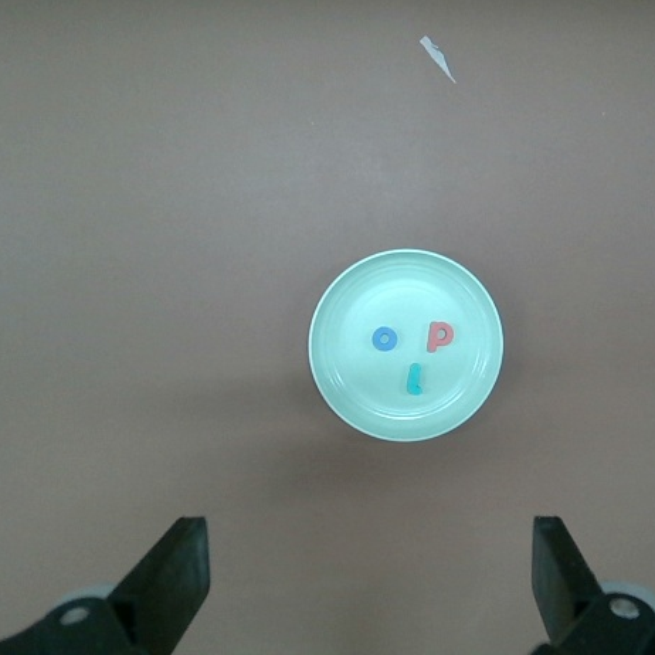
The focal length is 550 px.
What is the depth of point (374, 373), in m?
0.58
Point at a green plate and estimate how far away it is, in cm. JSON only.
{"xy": [407, 335], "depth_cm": 57.9}
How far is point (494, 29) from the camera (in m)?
0.55
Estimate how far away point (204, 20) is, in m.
0.53
